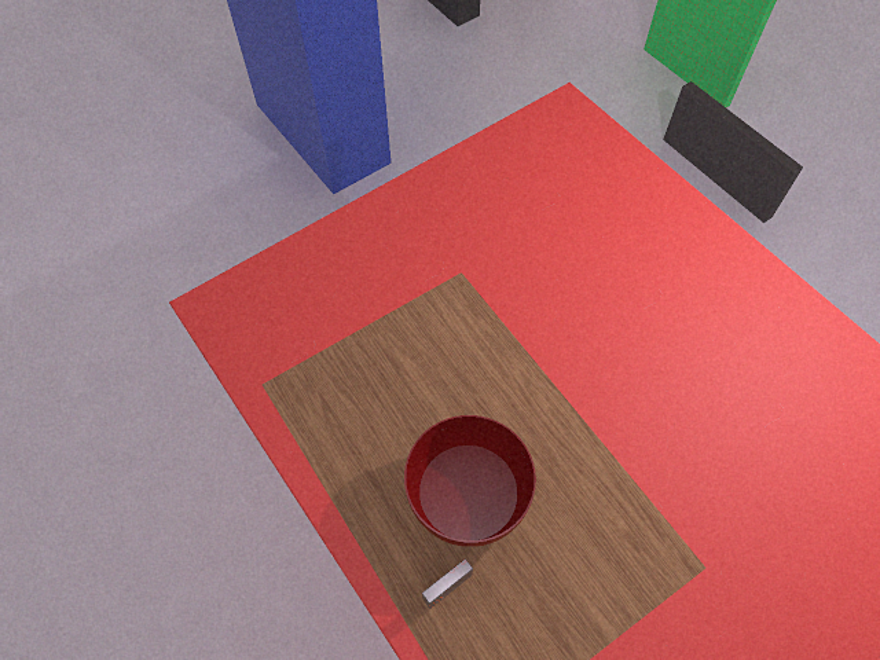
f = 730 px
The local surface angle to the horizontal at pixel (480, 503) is 0 deg.
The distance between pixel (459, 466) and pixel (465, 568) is 5 inches.
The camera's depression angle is 60 deg.
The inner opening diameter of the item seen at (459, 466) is 6 inches.
